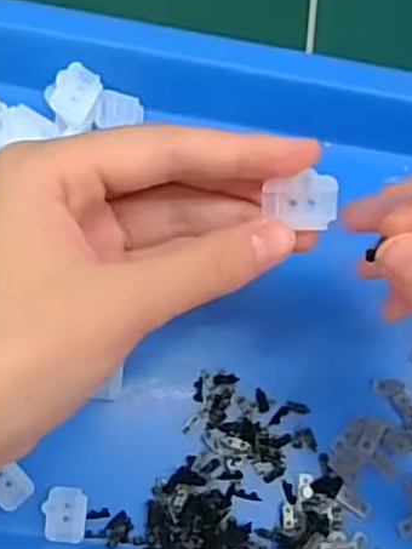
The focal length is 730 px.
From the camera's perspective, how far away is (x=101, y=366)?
19.7cm

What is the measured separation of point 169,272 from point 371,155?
0.170 metres

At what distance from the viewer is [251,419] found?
0.971 feet

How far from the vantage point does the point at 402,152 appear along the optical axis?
343 mm

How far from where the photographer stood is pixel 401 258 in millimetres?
223

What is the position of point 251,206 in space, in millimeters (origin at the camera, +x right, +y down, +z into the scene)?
(13, -19, 234)

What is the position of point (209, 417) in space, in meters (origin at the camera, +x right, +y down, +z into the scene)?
(0.002, 0.058, 0.293)

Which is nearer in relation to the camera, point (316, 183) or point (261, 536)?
point (316, 183)

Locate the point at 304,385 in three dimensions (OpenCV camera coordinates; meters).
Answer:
(0.041, 0.047, 0.305)

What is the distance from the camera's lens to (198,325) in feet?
0.988

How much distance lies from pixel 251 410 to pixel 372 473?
56mm

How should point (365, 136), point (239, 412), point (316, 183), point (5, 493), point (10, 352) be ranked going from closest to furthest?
point (10, 352) < point (316, 183) < point (5, 493) < point (239, 412) < point (365, 136)

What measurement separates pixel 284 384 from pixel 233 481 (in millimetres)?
46

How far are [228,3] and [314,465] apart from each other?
20.8cm

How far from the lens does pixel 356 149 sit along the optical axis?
347 millimetres

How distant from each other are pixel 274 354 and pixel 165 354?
46 mm

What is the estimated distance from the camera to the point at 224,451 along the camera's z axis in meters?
0.291

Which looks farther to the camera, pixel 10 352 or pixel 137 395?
pixel 137 395

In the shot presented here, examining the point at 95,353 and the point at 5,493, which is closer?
the point at 95,353

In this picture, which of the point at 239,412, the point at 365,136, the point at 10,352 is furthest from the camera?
the point at 365,136

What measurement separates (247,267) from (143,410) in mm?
96

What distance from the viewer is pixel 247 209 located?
0.770 feet

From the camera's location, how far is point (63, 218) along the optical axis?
0.203 metres
